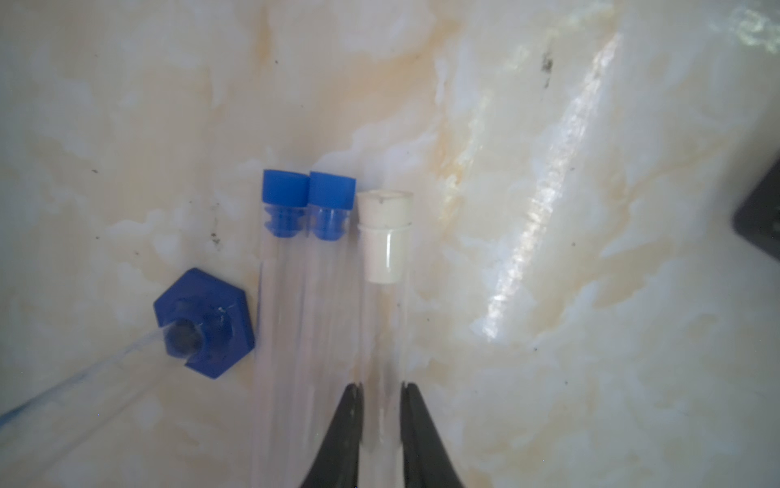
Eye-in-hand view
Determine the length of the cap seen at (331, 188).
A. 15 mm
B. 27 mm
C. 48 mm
A
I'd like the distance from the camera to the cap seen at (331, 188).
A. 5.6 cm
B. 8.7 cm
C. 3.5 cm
B
